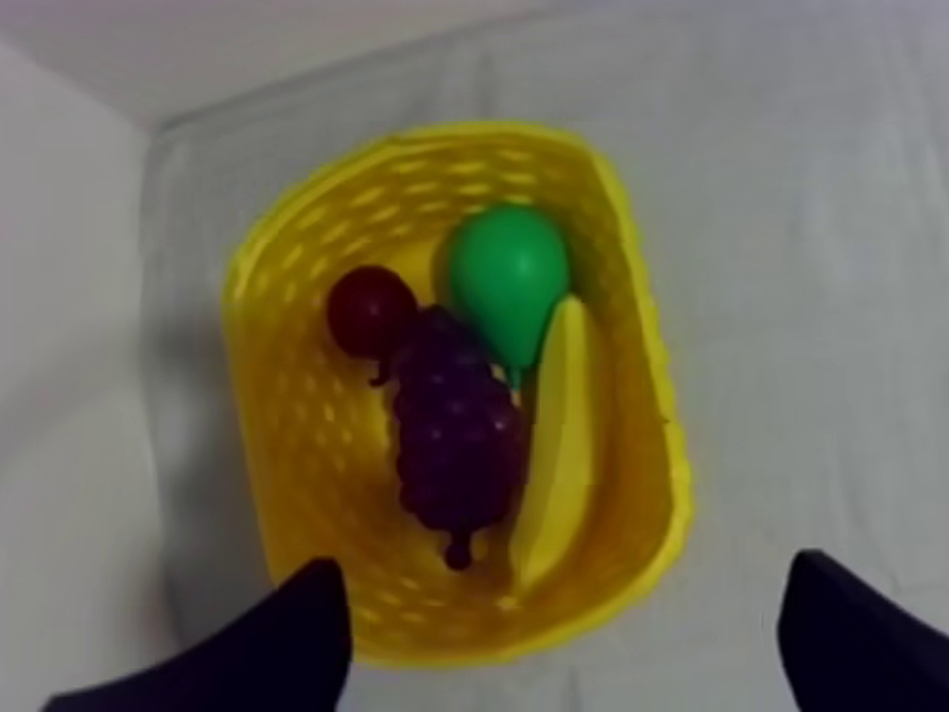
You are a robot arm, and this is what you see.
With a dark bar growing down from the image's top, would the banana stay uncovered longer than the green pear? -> Yes.
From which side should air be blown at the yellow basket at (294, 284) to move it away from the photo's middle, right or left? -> Right.
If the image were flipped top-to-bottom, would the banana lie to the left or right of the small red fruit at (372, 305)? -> Right.
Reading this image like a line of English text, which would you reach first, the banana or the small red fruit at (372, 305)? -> The small red fruit.
